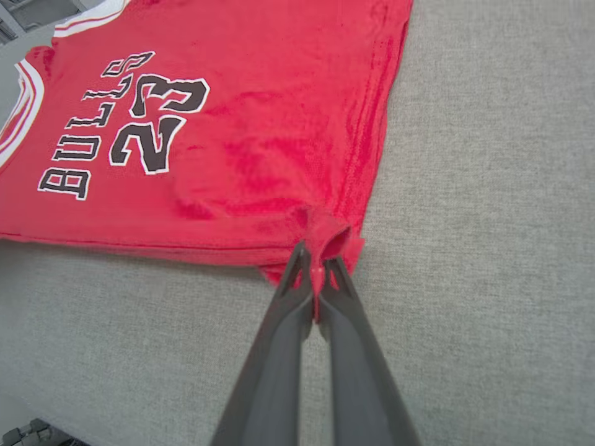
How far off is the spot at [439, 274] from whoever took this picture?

around 0.150 metres

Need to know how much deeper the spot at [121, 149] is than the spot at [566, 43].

around 0.076 metres

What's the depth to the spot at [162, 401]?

around 0.182 metres

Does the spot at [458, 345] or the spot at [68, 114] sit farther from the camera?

the spot at [68, 114]

